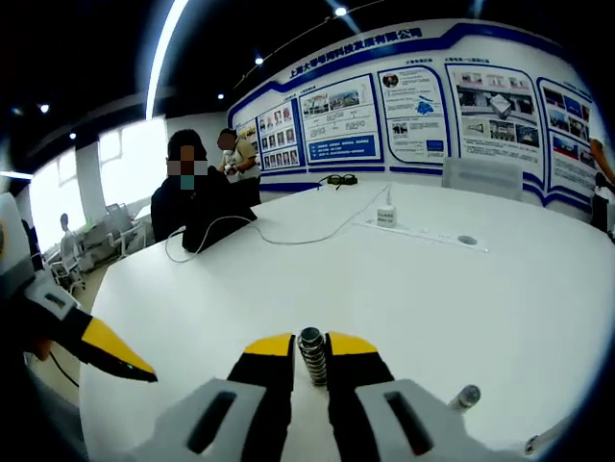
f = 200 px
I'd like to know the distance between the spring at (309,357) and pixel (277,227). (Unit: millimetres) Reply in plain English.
The segment joining the spring at (309,357) and pixel (277,227) has a length of 386 mm.

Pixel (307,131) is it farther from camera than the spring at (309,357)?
Yes

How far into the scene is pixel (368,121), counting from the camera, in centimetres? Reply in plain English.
The z-distance from the camera to pixel (368,121) is 192.3 cm.

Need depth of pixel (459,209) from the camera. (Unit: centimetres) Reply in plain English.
Relative to the camera, pixel (459,209) sits at a depth of 45.4 cm.

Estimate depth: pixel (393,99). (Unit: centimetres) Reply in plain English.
In camera coordinates, pixel (393,99) has a depth of 160.5 cm.

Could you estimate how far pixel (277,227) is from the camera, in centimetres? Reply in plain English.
Pixel (277,227) is at a depth of 47.4 cm.

